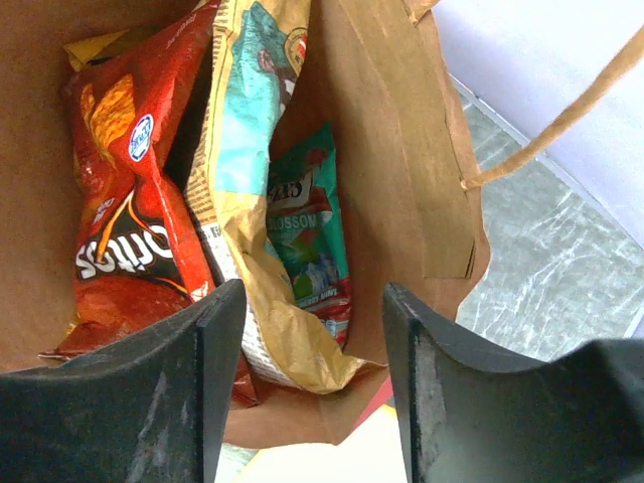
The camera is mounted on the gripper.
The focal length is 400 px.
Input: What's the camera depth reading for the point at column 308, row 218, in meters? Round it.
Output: The point at column 308, row 218 sits about 0.29 m away.
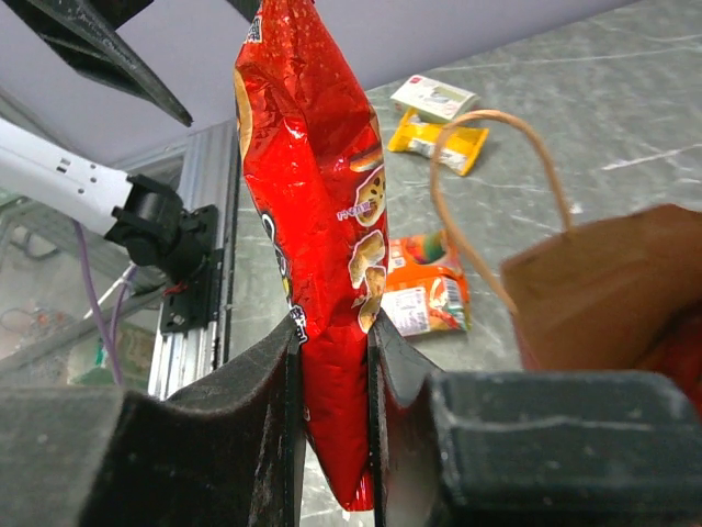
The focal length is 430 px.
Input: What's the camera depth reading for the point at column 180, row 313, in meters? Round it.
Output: The point at column 180, row 313 sits about 0.57 m away.
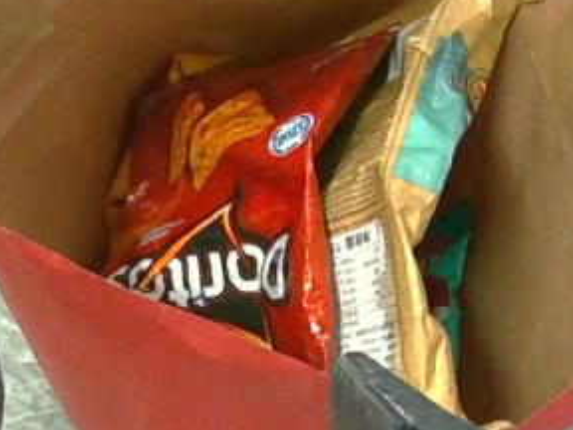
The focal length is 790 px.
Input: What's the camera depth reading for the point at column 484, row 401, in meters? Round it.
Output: The point at column 484, row 401 sits about 0.42 m away.
